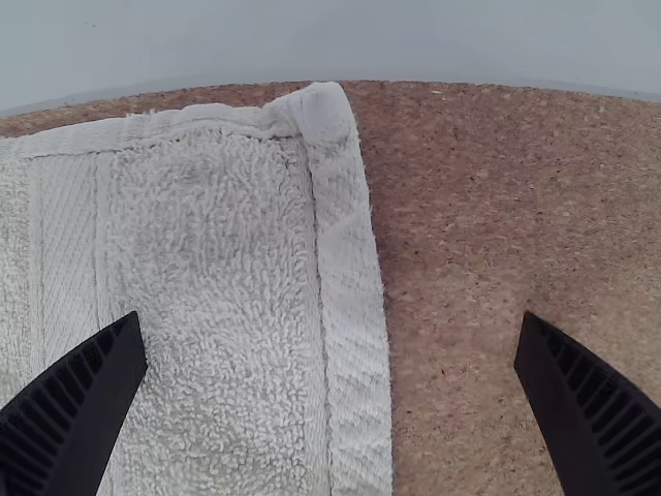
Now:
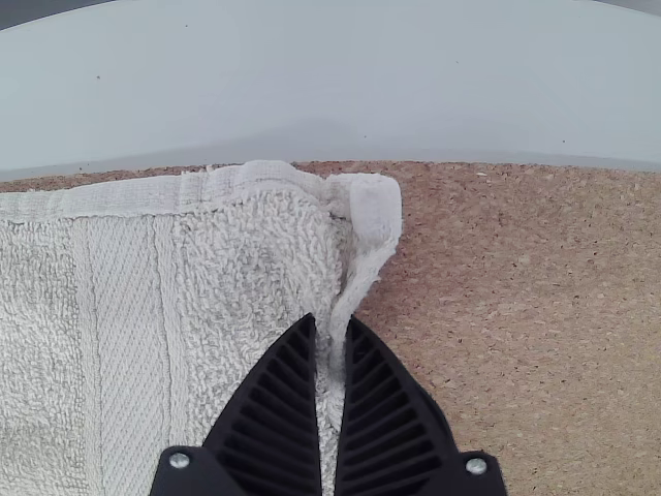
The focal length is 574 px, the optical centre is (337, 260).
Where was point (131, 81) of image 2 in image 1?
[109, 22]
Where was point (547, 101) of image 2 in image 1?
[506, 29]
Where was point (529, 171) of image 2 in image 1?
[485, 90]
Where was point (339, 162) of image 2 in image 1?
[296, 82]
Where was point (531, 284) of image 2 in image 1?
[490, 198]
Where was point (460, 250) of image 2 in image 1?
[415, 162]
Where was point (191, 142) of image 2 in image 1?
[160, 71]
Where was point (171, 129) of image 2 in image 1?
[143, 62]
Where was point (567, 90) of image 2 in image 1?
[527, 19]
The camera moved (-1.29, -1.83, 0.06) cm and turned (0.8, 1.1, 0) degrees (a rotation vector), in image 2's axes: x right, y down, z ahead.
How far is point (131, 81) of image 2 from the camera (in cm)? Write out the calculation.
Match in image 1: (109, 22)
Lens distortion: too large to triangulate
Estimated depth ≈ 13.7 cm
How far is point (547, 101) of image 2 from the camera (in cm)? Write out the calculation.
Match in image 1: (506, 29)
Lens distortion: too large to triangulate
Estimated depth ≈ 13.7 cm
